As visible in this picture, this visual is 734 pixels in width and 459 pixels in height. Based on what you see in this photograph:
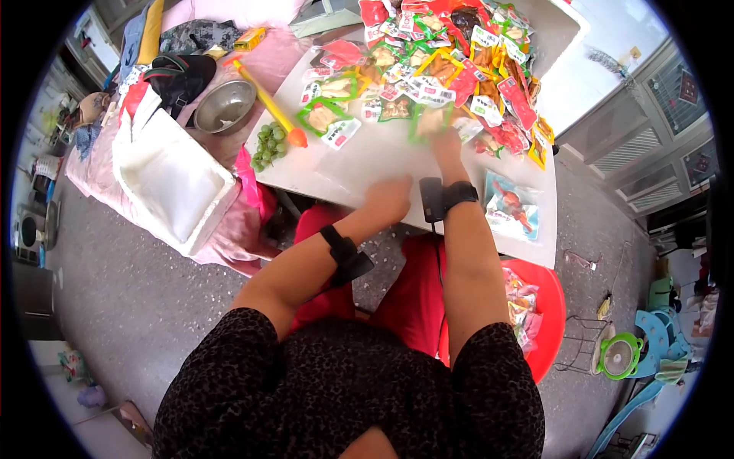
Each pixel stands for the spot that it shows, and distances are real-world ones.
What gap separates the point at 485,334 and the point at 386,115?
46.3 centimetres

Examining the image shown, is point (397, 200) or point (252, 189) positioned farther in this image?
point (252, 189)

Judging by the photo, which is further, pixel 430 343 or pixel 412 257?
pixel 412 257

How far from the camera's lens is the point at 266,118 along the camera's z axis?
0.462 metres

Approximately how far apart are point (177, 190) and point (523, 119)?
84.4cm

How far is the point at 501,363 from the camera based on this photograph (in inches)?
6.92

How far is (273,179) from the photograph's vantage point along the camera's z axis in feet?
1.444

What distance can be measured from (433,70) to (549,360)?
3.949ft

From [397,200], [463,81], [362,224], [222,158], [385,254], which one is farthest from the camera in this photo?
[385,254]

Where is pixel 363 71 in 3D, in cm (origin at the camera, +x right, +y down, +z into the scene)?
(-1.0, -39.0, 48.1)

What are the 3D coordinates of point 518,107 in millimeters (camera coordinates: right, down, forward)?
(377, -306, 436)

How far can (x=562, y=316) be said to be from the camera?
2.381 ft

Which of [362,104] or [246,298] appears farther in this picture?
[362,104]

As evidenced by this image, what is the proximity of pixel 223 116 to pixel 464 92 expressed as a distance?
0.633m

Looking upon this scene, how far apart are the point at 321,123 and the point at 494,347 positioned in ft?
1.642

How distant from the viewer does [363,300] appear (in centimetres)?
86.4

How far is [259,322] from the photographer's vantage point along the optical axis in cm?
22.1

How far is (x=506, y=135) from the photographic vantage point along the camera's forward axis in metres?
0.457

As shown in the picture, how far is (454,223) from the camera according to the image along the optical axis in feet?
1.114

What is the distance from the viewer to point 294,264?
0.959 feet

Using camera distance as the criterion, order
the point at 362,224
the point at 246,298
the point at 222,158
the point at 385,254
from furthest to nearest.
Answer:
the point at 385,254, the point at 222,158, the point at 362,224, the point at 246,298

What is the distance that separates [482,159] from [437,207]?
240 millimetres

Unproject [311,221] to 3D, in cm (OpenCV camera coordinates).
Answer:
(-11.5, -1.7, 47.4)
